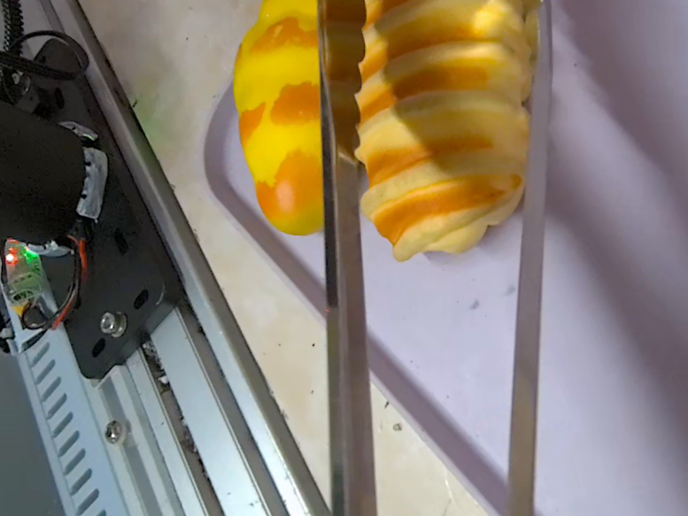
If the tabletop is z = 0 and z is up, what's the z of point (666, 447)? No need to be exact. 0 cm
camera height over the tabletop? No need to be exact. 21 cm
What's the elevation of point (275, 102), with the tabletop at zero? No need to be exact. 4 cm
